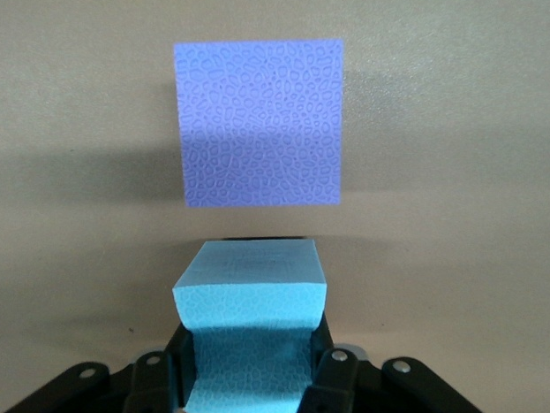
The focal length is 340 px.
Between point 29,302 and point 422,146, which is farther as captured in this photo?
point 29,302

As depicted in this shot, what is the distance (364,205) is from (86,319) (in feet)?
0.598

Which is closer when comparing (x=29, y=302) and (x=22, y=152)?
(x=22, y=152)

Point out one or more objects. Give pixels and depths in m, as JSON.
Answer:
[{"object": "purple block", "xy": [259, 122], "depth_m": 0.133}, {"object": "blue block", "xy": [250, 289], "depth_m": 0.136}]

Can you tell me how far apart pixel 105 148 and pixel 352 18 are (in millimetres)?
146

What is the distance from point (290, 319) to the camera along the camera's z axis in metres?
0.138

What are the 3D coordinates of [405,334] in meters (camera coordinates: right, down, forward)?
(0.081, 0.079, 0.210)

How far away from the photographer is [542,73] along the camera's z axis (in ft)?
0.569

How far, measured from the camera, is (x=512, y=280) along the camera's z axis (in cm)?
20.0

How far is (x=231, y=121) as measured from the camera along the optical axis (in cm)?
13.4

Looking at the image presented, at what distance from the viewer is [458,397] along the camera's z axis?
3.71 inches

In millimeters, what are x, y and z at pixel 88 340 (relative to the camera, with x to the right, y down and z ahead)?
(-117, 84, 214)

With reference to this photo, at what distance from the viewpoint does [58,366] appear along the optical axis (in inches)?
8.62

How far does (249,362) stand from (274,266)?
0.135 ft

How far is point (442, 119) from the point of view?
0.590 feet

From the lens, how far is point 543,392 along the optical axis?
0.218m

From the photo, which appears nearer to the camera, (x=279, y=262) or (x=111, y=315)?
(x=279, y=262)

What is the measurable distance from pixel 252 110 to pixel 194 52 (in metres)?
0.030
